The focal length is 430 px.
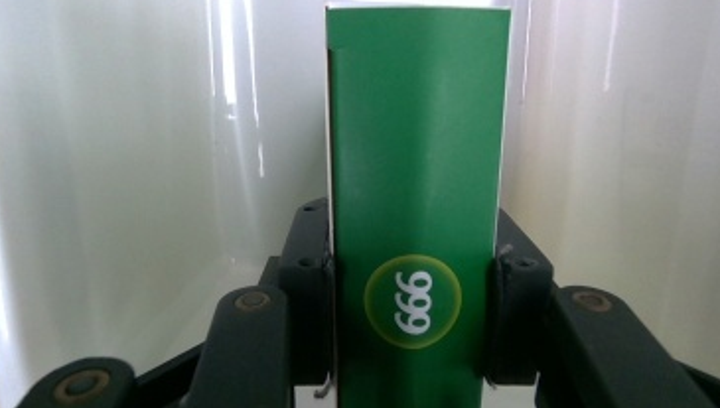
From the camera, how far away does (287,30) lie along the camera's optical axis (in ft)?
0.662

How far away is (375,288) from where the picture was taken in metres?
0.077

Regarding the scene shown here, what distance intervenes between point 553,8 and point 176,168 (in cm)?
19.0

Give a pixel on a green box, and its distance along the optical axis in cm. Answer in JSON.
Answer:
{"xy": [417, 231], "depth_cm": 7.5}

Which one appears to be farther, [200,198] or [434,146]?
[200,198]

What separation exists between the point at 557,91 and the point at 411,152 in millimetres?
156

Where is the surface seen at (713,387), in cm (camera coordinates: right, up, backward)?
(5.4, -2.8, -6.5)

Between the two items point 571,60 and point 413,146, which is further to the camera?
point 571,60

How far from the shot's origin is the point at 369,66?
6.9 cm

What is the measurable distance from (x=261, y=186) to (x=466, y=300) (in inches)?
6.15

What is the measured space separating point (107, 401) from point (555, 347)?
6.8 cm

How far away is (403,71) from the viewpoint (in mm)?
69

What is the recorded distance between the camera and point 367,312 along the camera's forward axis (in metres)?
0.078

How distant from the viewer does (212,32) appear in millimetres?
200

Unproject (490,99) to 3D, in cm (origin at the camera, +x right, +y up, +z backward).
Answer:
(2.2, 1.7, -7.1)

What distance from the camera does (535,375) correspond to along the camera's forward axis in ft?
0.265

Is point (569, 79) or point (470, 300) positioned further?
point (569, 79)

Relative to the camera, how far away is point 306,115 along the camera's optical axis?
210 millimetres
